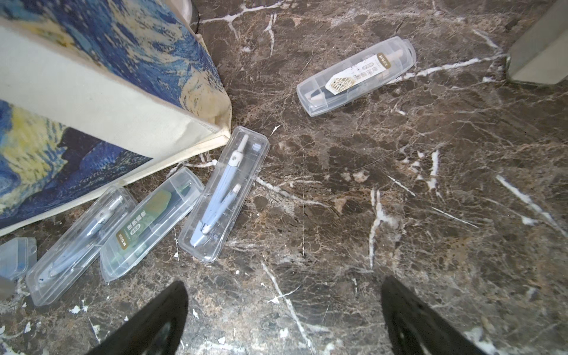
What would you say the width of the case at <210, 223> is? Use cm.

4.8

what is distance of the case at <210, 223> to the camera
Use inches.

8.3

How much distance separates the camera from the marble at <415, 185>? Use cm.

19.9

